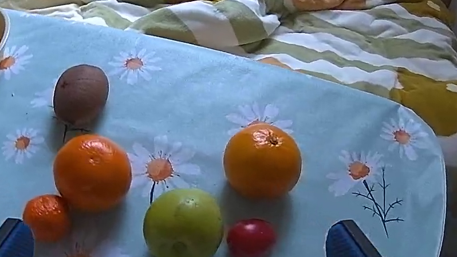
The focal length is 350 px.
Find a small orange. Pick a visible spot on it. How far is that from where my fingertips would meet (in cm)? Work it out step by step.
Where the fingertips would meet: pixel (180, 222), depth: about 12.9 cm
Small orange: pixel (260, 156), depth: about 24.1 cm
Forward = object depth - fingertip depth = 24.1 - 12.9 = 11.2 cm
Right of the fingertips: about 5.7 cm
Down from the fingertips: about -1.5 cm
Straight-line distance = sqrt(forward^2 + right^2 + down^2) = sqrt(11.2^2 + 5.7^2 + (-1.5)^2) = 12.7 cm
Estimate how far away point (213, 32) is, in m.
0.615
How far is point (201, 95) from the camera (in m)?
0.339
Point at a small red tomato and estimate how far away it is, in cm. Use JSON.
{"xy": [251, 238], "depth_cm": 22.6}
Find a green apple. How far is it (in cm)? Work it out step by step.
Position in the image: (184, 228)
Edges: (143, 226), (223, 226)
Size in the image = 223 - 143 = 80 px
True size: about 5.0 cm
Depth = focal length * true size / size in the image = 350 * 5.0 / 80 = 21.9 cm
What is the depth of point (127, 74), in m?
0.357
